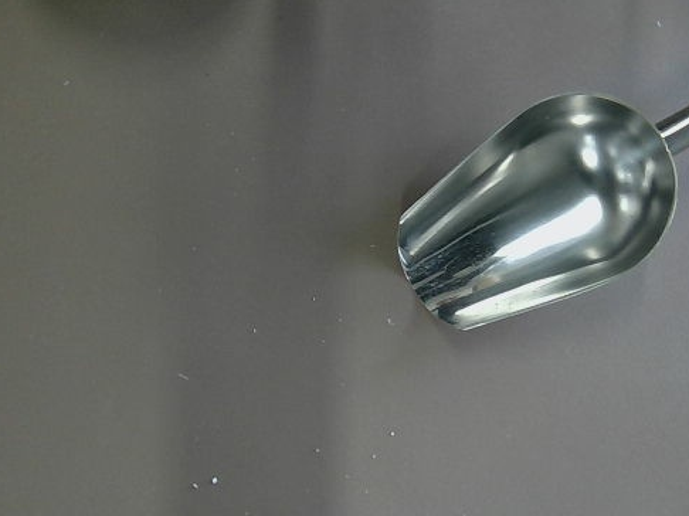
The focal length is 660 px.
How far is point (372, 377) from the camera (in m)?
0.36
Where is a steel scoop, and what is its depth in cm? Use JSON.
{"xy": [539, 217], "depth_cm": 33.6}
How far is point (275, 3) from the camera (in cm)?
36.2
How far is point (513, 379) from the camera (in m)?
0.37
